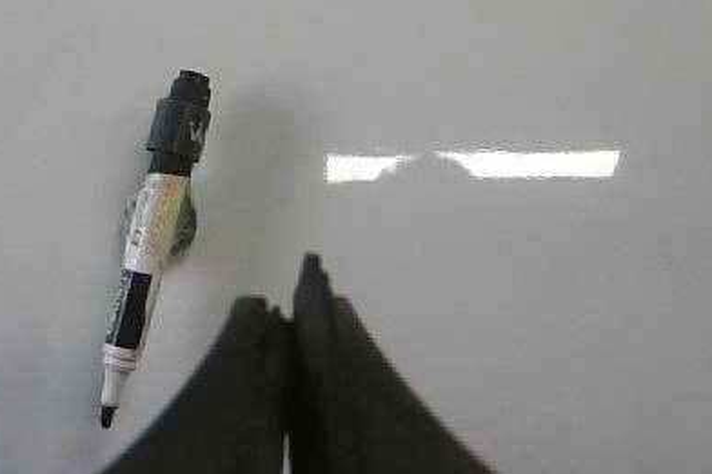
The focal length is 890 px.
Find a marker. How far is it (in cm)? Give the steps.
Location: (178, 126)
Endpoints: (101, 422), (193, 73)
Apparent size = sqrt((193 - 101)^2 + (422 - 73)^2) = 361 px
True size ≈ 13.9 cm
Depth = focal length * true size / apparent size = 890 * 13.9 / 361 = 34.3 cm
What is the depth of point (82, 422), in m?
0.358
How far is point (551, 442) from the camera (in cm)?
36.2
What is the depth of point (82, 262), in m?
0.364
